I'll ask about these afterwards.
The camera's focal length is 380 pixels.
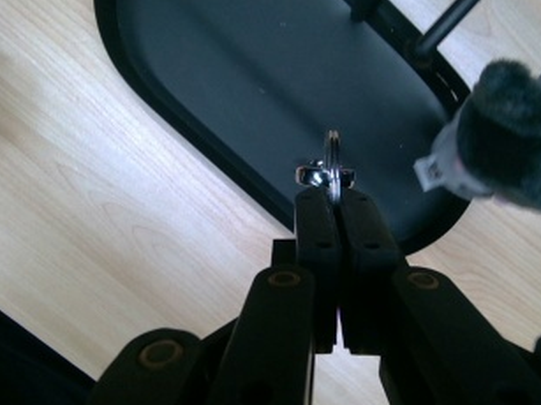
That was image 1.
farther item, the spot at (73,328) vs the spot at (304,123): the spot at (73,328)
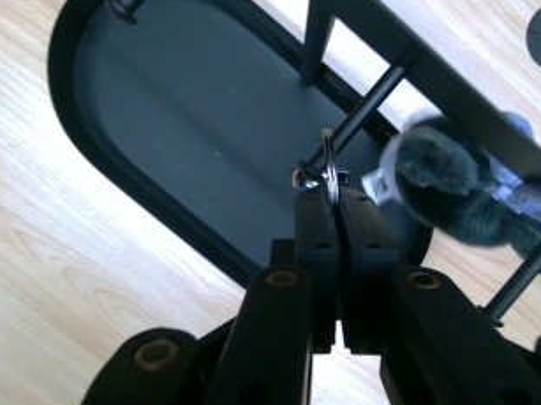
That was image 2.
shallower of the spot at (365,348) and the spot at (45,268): the spot at (365,348)
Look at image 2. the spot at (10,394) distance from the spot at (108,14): 12.5 inches
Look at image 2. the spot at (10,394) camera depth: 13.2 inches
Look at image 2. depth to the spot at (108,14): 11.2 inches
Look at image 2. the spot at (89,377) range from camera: 12.9 inches
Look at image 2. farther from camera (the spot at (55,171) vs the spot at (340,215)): the spot at (55,171)
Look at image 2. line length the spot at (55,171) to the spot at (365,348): 11.7 inches
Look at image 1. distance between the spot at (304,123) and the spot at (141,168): 5.1 inches
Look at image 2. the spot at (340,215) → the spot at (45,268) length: 11.7 inches
